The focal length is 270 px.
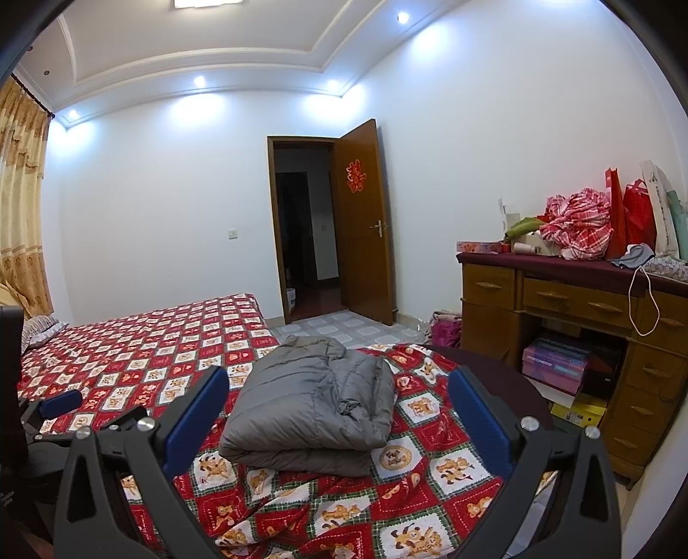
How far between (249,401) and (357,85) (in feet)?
10.28

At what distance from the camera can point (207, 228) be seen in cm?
231.0

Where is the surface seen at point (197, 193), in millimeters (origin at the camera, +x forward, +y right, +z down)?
(2197, -1377, -973)

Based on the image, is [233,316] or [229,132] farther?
[229,132]

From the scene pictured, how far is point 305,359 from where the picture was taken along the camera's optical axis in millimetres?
460

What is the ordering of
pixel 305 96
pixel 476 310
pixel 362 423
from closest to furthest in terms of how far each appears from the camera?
pixel 362 423 → pixel 476 310 → pixel 305 96

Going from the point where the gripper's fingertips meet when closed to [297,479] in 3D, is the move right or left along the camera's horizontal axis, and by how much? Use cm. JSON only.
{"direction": "left", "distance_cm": 5.5}

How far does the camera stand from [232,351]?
790 mm

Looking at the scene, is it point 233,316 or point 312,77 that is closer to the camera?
point 233,316

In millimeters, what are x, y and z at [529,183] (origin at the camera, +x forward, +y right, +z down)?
(1046, 1031, -582)

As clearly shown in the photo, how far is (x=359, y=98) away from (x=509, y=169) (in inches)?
77.68

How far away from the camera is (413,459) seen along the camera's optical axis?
315mm

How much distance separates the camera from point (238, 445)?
0.29 metres

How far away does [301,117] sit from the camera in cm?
251.4

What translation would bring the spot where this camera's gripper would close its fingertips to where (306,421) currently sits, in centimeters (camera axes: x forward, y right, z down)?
(17.3, -4.1, 12.6)

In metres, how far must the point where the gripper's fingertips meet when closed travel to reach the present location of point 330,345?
0.41

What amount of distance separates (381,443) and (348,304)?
289.3 centimetres

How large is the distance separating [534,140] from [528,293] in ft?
2.93

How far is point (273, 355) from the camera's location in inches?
21.30

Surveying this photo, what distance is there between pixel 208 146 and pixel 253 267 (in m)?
1.38

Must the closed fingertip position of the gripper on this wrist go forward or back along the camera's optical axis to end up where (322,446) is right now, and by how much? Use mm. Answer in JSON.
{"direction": "forward", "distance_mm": 165}

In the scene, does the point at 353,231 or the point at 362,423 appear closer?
the point at 362,423

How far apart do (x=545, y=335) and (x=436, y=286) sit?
1.09m

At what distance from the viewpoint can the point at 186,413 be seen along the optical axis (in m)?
0.08

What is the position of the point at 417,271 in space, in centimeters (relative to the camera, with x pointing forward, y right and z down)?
(211.6, 66.3, -17.2)

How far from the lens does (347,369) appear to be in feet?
1.43

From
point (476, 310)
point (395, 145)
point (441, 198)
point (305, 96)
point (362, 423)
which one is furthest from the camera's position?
point (305, 96)
